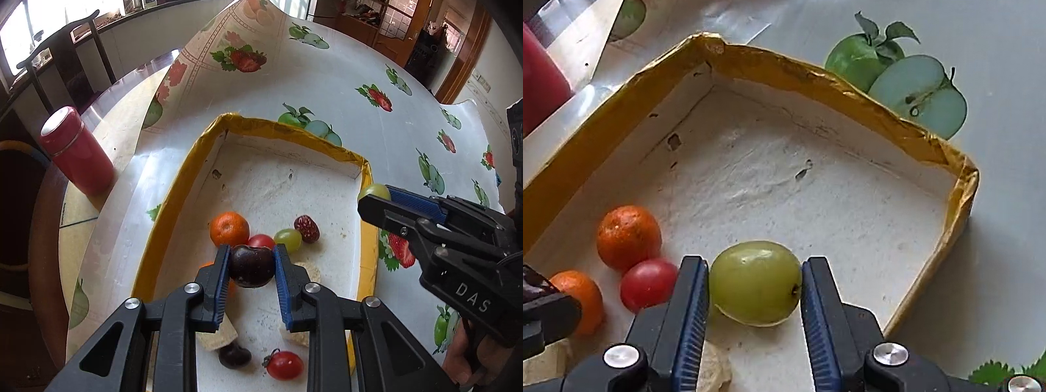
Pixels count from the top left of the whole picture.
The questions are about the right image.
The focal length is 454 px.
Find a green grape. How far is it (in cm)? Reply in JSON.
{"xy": [756, 282], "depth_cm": 11.6}
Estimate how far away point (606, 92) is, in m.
0.34
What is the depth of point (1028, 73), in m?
0.22
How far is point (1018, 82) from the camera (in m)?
0.22
